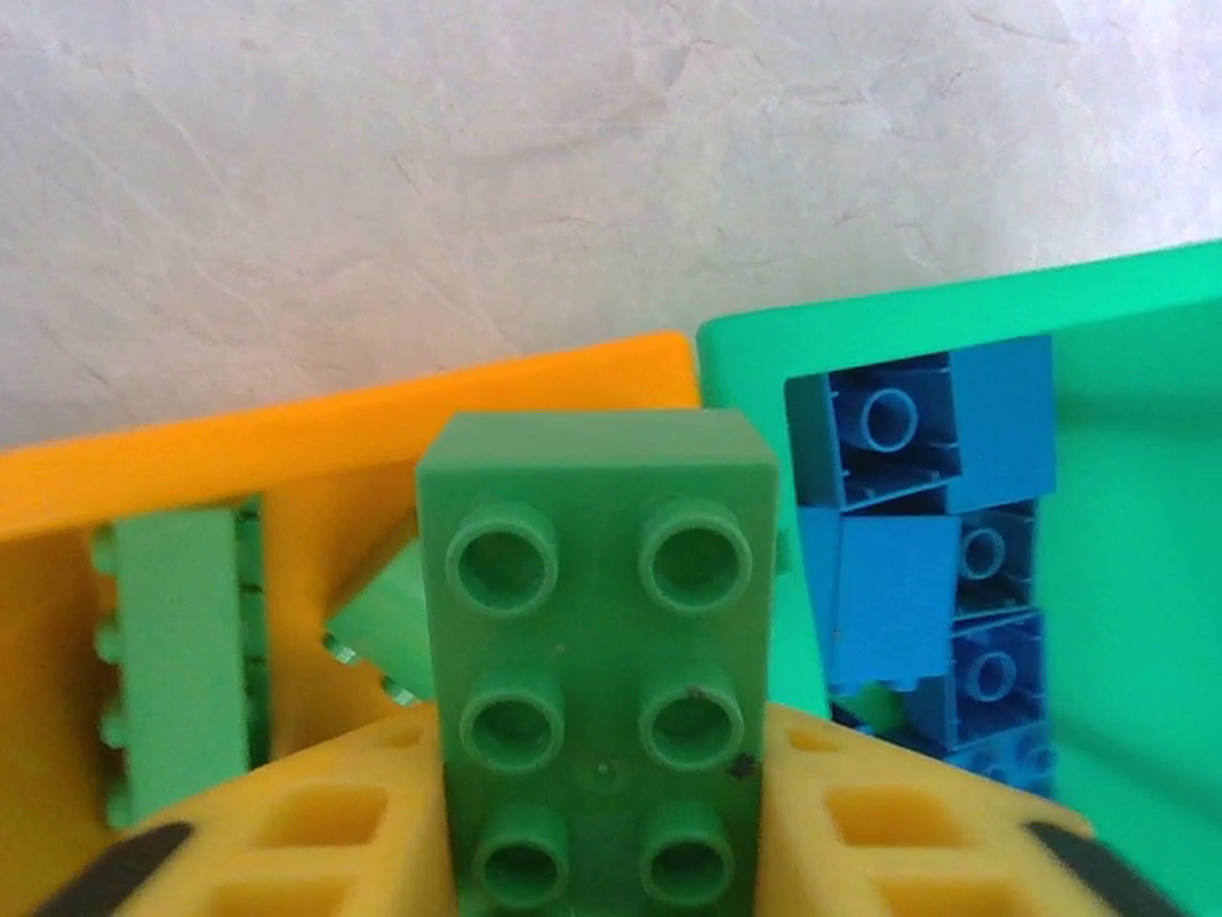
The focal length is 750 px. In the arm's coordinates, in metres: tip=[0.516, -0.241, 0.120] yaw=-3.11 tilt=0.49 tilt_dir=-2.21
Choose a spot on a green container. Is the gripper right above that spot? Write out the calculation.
Green container: pixel (1127, 575)
Spot straight below the gripper: (606, 744)
Gap right in the image ≈ 0.142 m
Gap up in the image ≈ 0.000 m
Image right, in the arm's axes = (cos(yaw), sin(yaw)) = (cos(-3.11), sin(-3.11)) = (-1.000, -0.032)
Image up, in the arm's axes = (-sin(yaw), cos(yaw)) = (0.032, -1.000)
Move = gap right · image right + gap up · image up = 0.142 · (-1.000, -0.032) + 0.000 · (0.032, -1.000) = (-0.142, -0.005) m
Goal = tip + move = (0.516, -0.241) + (-0.142, -0.005) = (0.374, -0.246) m
Length of the move = √((-0.142)² + (-0.005)²) = 0.142 m
Lined up (within 0.02 m)? 0.142 ≥ 0.02, so no
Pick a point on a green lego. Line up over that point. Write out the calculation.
Green lego: pixel (596, 633)
Spot straight below the gripper: (606, 744)
Gap right in the image ≈ -0.006 m
Gap up in the image ≈ 0.020 m
Image right, in the arm's axes = (cos(yaw), sin(yaw)) = (cos(-3.11), sin(-3.11)) = (-1.000, -0.032)
Image up, in the arm's axes = (-sin(yaw), cos(yaw)) = (0.032, -1.000)
Move = gap right · image right + gap up · image up = -0.006 · (-1.000, -0.032) + 0.020 · (0.032, -1.000) = (0.007, -0.020) m
Goal = tip + move = (0.516, -0.241) + (0.007, -0.020) = (0.523, -0.261) m
Length of the move = √(0.007² + (-0.020)²) = 0.021 m
Lined up already (within 0.02 m)? 0.021 ≥ 0.02, so no
